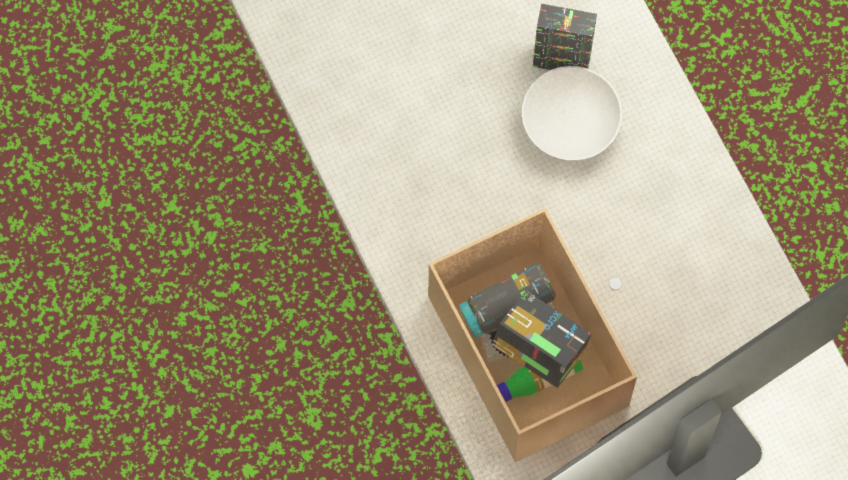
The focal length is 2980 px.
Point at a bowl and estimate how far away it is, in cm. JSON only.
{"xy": [572, 113], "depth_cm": 478.5}
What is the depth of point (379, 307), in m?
5.674
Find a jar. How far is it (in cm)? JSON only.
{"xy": [504, 298], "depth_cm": 455.5}
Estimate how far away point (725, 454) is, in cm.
460.3
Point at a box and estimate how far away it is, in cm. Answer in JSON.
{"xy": [563, 37], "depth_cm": 467.1}
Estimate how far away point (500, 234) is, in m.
4.557
